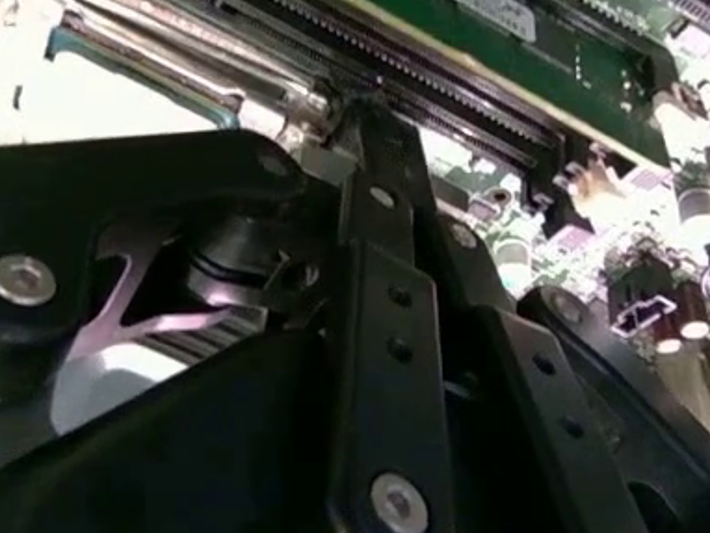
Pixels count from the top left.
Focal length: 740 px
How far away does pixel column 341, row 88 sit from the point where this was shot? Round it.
6 in.
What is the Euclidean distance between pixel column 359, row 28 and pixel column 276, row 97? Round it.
Just about 1 in.
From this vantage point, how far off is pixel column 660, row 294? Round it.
Looks like 7 in.
